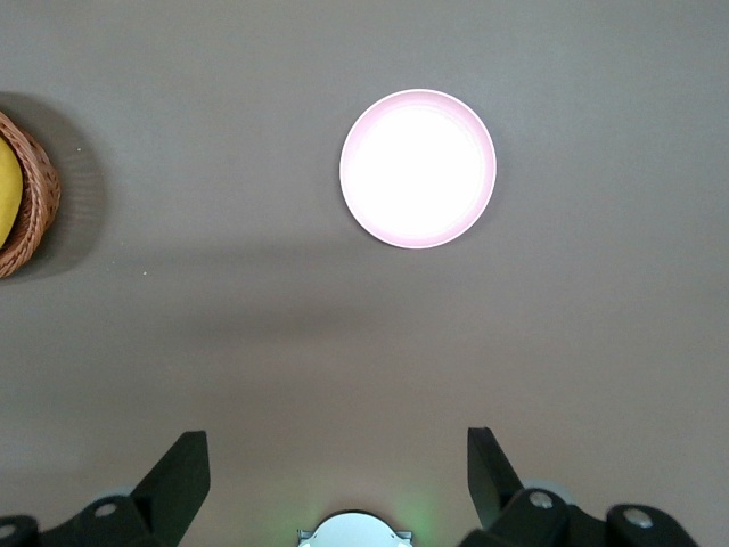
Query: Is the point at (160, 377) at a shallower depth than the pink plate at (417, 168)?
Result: Nope.
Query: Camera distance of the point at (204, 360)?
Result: It's about 65.2 centimeters away.
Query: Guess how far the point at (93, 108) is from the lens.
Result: It's 57.9 centimeters away.
